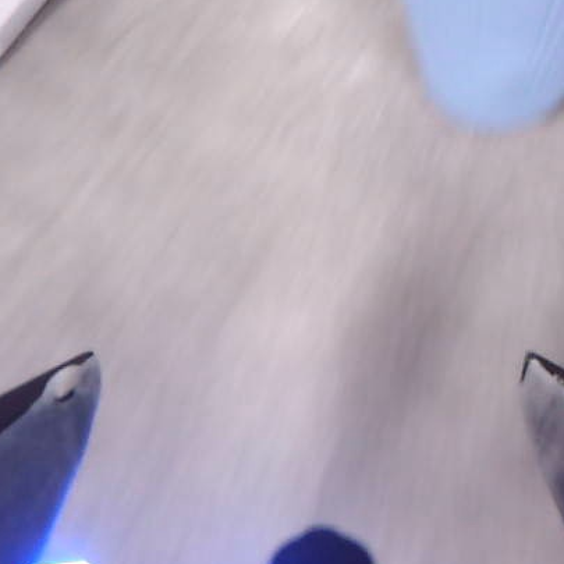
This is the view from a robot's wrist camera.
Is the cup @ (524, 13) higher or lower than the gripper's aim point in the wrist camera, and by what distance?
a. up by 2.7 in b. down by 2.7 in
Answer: a. up by 2.7 in
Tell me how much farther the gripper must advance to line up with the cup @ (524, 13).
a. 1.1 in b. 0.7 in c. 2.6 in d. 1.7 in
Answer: c. 2.6 in
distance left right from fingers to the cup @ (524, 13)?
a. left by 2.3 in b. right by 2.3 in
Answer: b. right by 2.3 in
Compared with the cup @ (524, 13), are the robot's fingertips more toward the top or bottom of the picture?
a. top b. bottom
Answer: b. bottom
